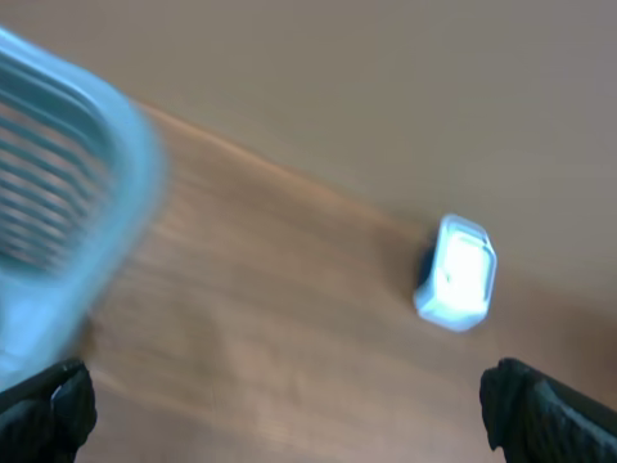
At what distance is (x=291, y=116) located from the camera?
1.907 ft

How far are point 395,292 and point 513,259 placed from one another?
264 mm

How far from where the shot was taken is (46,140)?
0.828 feet

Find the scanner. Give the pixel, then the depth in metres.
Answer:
[456,273], 0.592 metres

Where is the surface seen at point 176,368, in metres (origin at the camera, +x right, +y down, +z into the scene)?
(-0.143, 0.149, 0.447)

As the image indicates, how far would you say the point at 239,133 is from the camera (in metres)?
0.625

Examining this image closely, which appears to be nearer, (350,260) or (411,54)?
(411,54)

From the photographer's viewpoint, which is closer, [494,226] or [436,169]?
[436,169]

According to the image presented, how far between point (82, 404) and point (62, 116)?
0.204 metres

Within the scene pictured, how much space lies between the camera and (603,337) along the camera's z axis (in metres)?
0.754

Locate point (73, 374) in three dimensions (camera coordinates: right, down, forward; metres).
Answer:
(-0.050, 0.030, 0.086)

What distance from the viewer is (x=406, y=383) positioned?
1.805ft

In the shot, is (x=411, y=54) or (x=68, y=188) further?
(x=411, y=54)

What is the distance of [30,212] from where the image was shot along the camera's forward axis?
31.2 cm

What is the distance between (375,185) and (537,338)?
366 mm

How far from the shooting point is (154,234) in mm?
516

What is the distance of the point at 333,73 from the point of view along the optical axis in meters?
0.518

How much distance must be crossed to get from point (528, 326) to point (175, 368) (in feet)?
1.851
